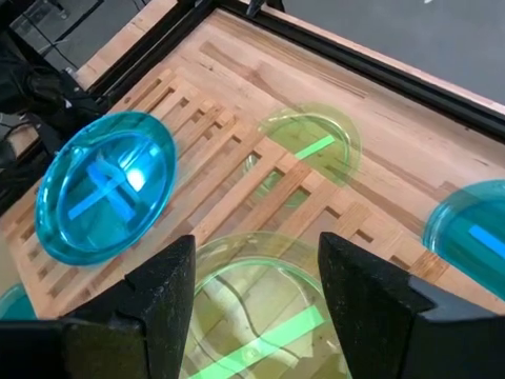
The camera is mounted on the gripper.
> Is the green plate at pixel 305,137 less than 20 centimeters from the gripper's fingertips?
no
> How far forward of the tool tip is the cyan plate at pixel 498,226, along the tool axis? Reply in plain English.
21.6 centimeters.
> How big is the sideways gap from the hand to the cyan plate at pixel 498,226, and which way? Reply in plain English.
That's 26.8 centimeters right.
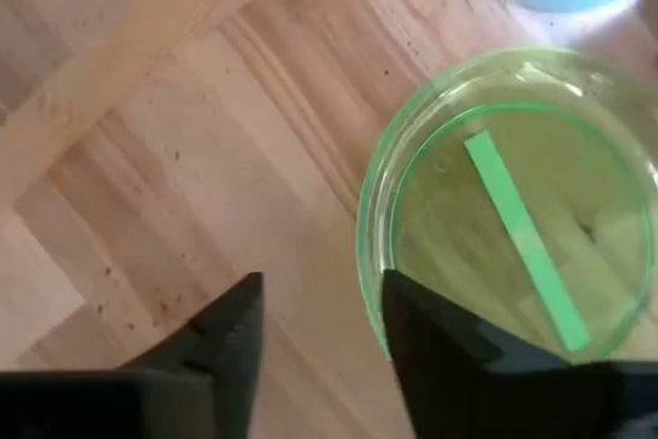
> Is the green plate at pixel 523,209 less than 5.3 centimeters from the gripper's fingertips?
no
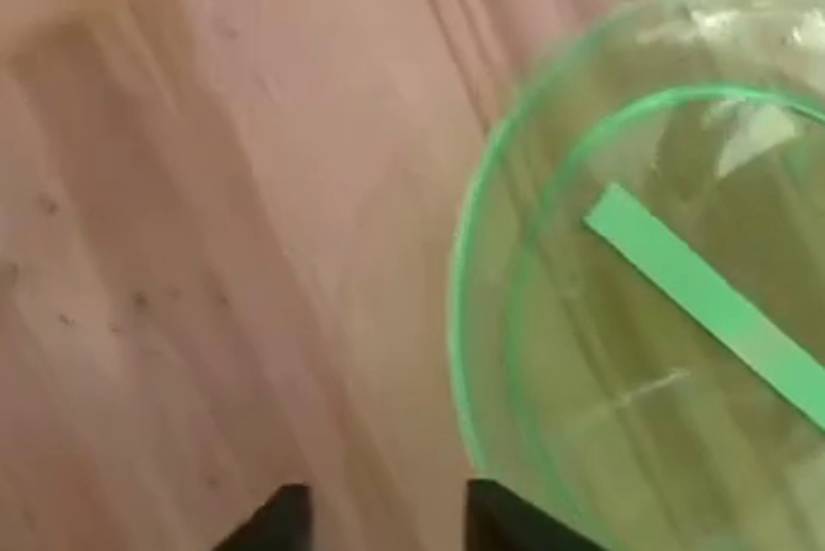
> Is the green plate at pixel 737,309 less than 6 centimeters from the gripper's fingertips?
no
